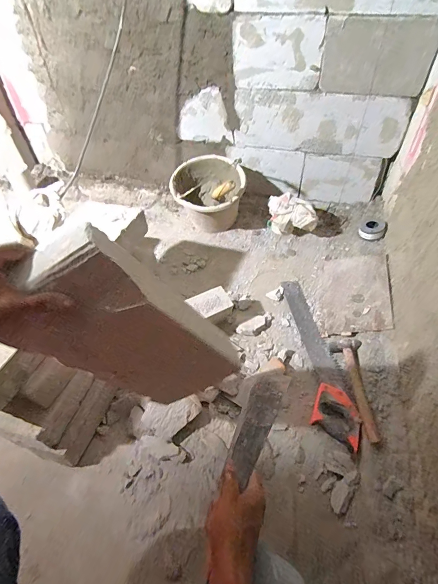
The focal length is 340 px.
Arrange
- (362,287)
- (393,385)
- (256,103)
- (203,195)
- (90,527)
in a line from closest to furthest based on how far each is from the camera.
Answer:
(90,527) → (393,385) → (362,287) → (256,103) → (203,195)

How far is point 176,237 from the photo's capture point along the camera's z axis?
4.423 ft

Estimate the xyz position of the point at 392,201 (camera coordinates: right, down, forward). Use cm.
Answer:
(60.4, -31.4, 119.3)

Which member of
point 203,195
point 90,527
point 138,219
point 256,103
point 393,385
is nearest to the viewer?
point 90,527

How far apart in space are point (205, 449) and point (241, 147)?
1.063m

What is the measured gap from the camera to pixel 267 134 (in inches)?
49.72

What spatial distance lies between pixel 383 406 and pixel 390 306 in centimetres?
29.8

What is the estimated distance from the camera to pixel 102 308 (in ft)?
1.394

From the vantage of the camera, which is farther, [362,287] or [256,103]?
[256,103]

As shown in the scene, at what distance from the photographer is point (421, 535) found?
2.087 feet

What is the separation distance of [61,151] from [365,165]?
4.215 ft

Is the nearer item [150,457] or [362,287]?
[150,457]

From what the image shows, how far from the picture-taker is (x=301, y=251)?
1.269 m

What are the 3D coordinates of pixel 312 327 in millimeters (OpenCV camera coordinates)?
(288, 110, 1049)

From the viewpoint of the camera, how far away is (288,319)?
3.540ft

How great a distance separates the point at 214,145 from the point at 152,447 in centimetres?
108.5

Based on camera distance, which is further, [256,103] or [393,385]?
[256,103]

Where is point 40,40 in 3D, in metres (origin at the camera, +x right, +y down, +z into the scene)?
(-0.638, -0.895, 1.218)

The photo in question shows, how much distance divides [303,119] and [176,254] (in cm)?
65.6

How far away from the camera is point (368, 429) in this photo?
80.1cm

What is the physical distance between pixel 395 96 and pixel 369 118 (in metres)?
0.092

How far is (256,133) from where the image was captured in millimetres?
1270

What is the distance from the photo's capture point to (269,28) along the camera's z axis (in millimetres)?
1029
